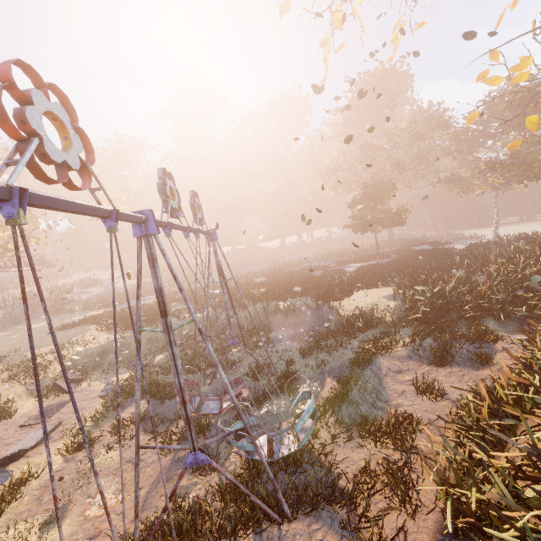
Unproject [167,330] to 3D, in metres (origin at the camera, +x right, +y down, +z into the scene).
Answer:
(-1.82, 1.05, 4.79)

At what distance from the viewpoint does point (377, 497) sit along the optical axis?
555 cm

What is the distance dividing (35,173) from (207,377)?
10.8m

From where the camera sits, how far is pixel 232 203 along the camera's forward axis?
181 feet

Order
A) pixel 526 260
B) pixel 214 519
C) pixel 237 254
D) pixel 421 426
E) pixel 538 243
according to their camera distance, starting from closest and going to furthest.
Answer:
pixel 214 519
pixel 421 426
pixel 526 260
pixel 538 243
pixel 237 254

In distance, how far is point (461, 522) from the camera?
4.17 m

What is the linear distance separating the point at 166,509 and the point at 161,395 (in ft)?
21.3

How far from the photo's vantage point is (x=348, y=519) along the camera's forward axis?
493 cm

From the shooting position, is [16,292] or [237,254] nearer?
[16,292]

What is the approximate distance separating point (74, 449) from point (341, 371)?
29.6 ft

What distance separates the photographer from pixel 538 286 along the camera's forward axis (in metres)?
11.4

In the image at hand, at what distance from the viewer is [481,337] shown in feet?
34.1

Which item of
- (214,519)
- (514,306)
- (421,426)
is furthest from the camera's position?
(514,306)

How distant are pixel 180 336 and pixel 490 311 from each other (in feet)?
55.9

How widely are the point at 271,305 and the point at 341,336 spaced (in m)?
6.84

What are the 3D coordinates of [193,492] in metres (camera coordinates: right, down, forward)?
(-1.85, 5.37, 6.55)

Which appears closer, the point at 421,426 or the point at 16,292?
the point at 421,426

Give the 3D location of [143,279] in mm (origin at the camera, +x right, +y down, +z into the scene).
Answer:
(-22443, 1566, 47719)

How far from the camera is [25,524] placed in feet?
20.6

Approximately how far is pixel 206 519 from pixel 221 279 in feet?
23.3

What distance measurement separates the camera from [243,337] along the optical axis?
45.9ft

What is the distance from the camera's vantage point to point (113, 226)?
3.54 meters

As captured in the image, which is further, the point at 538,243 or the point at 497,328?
the point at 538,243
